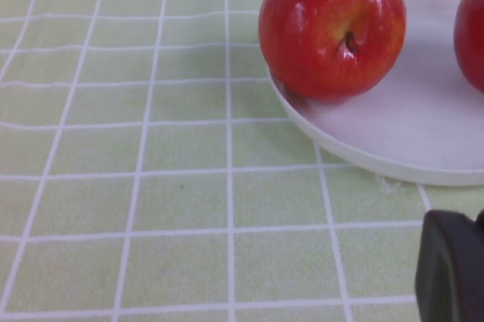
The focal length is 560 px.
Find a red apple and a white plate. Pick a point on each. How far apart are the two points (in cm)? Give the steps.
Red apple: pixel (332, 17), depth ≈ 28.0 cm
White plate: pixel (423, 128), depth ≈ 31.4 cm
Difference across the image ≈ 7.8 cm
Depth difference = 31.4 - 28.0 = 3.4 cm
Distance = sqrt(difference across the image^2 + depth difference^2) = sqrt(7.8^2 + 3.4^2) = 8.5 cm
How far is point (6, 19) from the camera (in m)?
0.407
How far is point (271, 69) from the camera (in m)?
0.312
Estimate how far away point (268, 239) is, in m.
0.262
